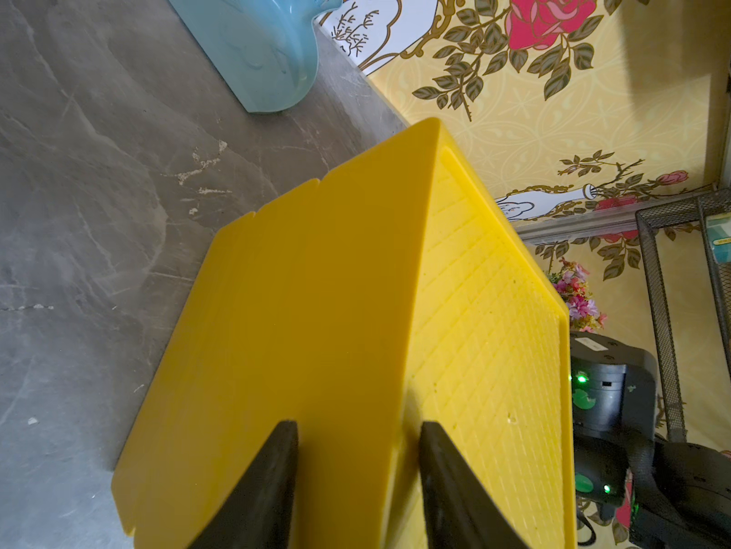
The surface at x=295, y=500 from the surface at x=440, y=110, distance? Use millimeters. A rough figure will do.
539

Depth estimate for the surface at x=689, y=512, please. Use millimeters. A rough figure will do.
210

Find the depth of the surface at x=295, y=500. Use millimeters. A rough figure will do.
97

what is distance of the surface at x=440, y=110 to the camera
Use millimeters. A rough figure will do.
507

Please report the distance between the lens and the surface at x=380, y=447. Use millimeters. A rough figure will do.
87

